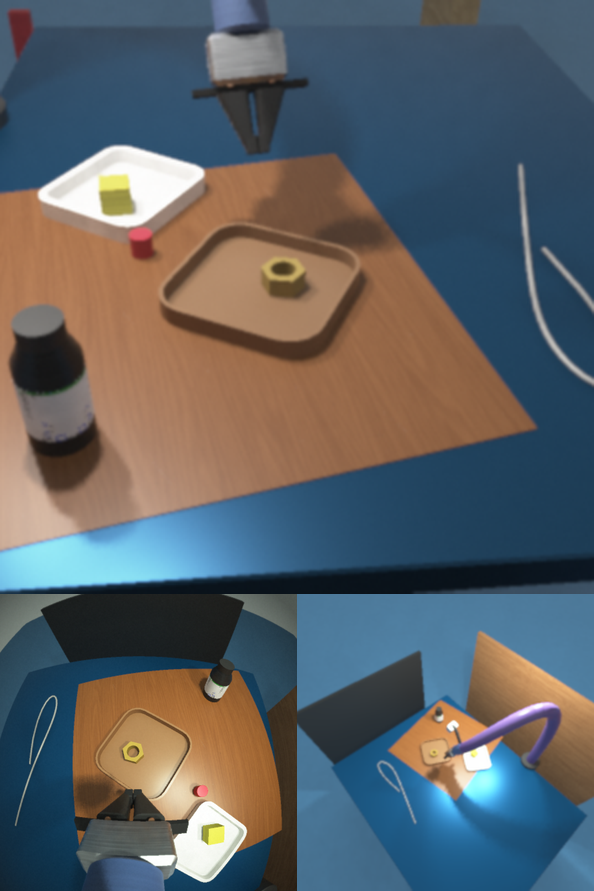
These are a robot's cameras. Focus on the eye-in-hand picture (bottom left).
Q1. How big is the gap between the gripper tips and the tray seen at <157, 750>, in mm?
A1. about 119 mm

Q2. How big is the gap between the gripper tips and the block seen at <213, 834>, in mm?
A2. about 149 mm

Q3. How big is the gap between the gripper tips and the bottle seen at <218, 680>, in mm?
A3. about 241 mm

